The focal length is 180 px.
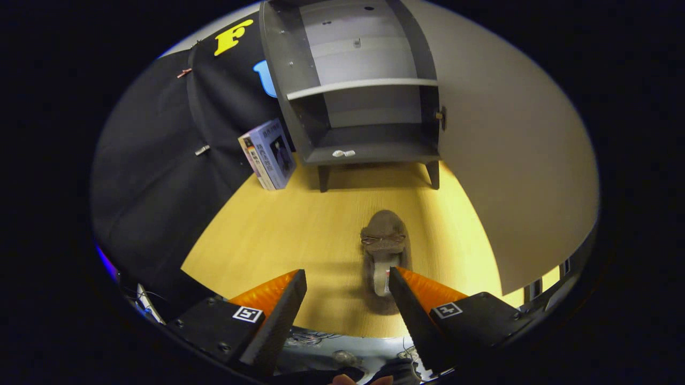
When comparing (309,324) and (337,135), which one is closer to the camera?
(309,324)

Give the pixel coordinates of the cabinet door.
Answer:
[514, 160]

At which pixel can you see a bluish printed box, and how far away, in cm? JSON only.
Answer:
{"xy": [269, 154], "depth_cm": 51.7}

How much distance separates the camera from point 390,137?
49.1cm

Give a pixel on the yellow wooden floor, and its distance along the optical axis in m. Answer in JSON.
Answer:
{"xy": [278, 235], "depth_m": 0.445}

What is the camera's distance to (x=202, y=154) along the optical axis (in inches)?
28.53

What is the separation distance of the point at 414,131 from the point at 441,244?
406mm

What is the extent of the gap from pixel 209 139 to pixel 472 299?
1.121 metres

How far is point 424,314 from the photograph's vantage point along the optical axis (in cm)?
6.7

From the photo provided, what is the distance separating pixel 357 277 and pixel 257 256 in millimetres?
265

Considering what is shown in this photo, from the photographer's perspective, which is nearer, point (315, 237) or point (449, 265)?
point (449, 265)

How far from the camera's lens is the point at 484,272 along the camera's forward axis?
0.246 meters

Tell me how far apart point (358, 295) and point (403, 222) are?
223 millimetres

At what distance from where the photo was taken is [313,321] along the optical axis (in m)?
0.253

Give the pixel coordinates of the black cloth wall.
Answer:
(155, 177)

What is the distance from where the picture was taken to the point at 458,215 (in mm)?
378

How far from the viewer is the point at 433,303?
7.5cm

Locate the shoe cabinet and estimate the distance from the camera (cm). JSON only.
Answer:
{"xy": [369, 155], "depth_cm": 42.0}

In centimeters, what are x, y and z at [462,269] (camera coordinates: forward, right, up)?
(27.2, 23.6, -16.4)

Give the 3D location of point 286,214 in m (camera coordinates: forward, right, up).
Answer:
(0.506, -0.180, -0.053)

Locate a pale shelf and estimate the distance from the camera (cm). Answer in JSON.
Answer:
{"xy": [364, 83], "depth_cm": 28.4}

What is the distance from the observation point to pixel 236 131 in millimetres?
702
